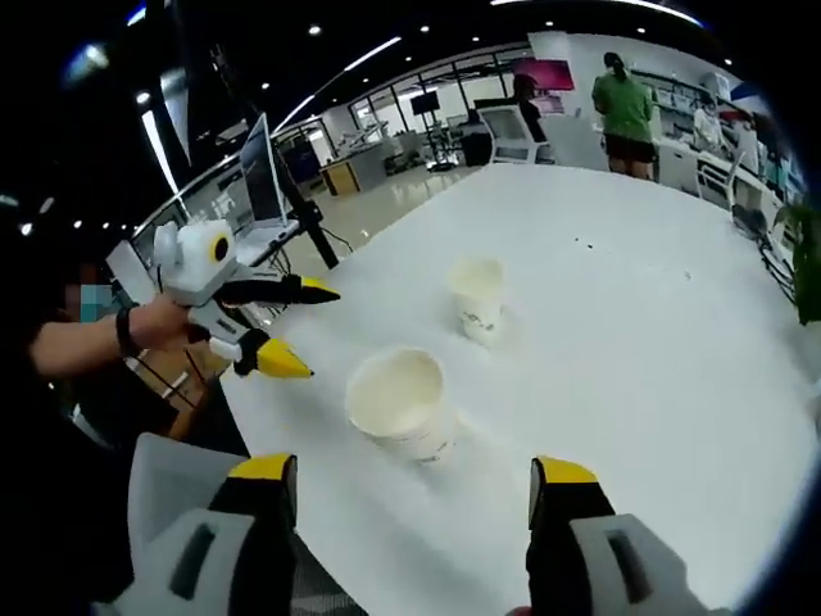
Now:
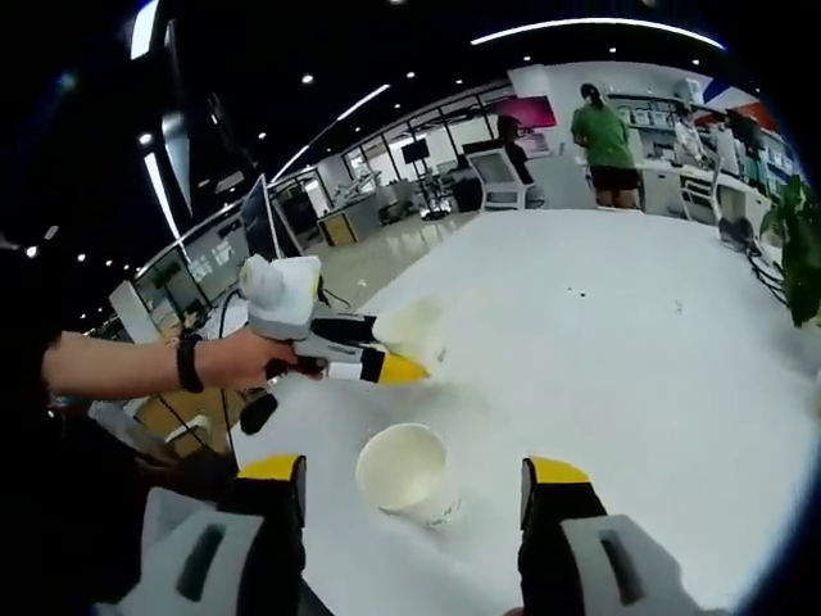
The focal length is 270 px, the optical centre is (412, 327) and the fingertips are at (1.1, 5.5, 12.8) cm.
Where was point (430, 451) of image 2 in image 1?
[426, 376]
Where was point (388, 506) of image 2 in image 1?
[375, 432]
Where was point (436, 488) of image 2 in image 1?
[431, 417]
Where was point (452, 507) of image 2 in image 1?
[447, 442]
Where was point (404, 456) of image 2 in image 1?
[398, 379]
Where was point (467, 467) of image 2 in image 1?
[465, 407]
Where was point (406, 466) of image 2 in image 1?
[399, 391]
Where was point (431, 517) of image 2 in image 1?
[424, 453]
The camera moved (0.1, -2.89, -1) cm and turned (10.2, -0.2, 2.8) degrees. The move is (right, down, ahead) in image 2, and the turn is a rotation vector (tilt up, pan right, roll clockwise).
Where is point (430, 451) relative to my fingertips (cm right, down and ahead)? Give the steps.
Match in image 1: (426, 376)
Lens distortion: too large to triangulate
Depth by eye ≈ 20.0 cm
Right of the camera ≈ 1.4 cm
Down from the camera ≈ 9.9 cm
Offset = (right, down, depth) − fingertips = (1.4, 9.9, 20.0) − (1.1, 5.5, 12.8) = (0.3, 4.4, 7.2) cm
Would the fingertips close on that exact spot? no
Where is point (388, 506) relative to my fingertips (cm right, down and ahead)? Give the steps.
Match in image 1: (375, 432)
Lens distortion: too large to triangulate
Depth by eye ≈ 16.4 cm
Right of the camera ≈ -1.8 cm
Down from the camera ≈ 12.9 cm
Offset = (right, down, depth) − fingertips = (-1.8, 12.9, 16.4) − (1.1, 5.5, 12.8) = (-2.9, 7.4, 3.6) cm
Would the fingertips close on that exact spot? no
